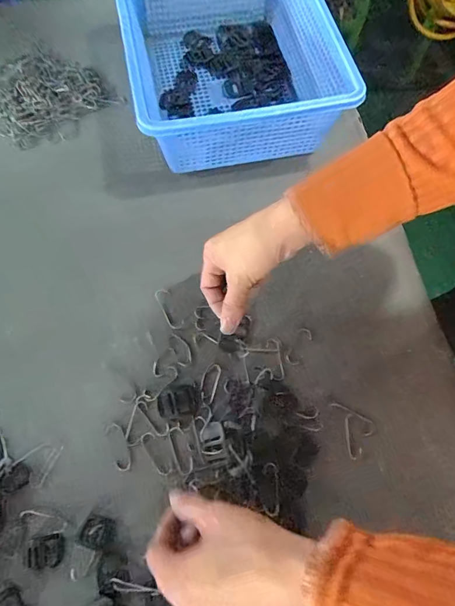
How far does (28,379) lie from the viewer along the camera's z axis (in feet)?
1.317

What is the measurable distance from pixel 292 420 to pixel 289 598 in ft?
0.575

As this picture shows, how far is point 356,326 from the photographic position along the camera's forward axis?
1.401 ft

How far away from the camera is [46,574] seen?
13.28 inches

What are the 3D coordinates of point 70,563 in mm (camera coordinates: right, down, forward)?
(-132, 219, 341)

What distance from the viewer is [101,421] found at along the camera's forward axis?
387 millimetres

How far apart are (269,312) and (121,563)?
0.868 feet

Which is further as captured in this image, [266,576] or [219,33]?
[219,33]

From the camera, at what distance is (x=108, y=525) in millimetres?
352

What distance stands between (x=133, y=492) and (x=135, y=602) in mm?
82

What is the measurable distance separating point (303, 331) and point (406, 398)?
4.73 inches

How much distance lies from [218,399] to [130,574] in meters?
0.160

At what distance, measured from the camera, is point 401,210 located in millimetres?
310

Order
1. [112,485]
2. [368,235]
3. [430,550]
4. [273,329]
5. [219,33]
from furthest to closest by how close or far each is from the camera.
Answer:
[219,33] > [273,329] > [112,485] > [368,235] > [430,550]

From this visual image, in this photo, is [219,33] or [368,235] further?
[219,33]

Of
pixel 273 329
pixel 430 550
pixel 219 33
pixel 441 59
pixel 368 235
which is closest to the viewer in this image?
pixel 430 550

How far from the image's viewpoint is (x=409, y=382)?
1.335ft

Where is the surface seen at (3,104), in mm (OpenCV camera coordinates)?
(-292, -259, 528)

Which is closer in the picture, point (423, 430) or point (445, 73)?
point (423, 430)

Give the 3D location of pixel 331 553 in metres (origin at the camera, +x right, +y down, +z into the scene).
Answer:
(0.056, 0.135, 0.219)

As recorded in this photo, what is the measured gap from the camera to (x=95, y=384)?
15.71 inches

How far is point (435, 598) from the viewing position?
19.0cm

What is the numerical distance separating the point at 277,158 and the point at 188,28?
25.9 centimetres
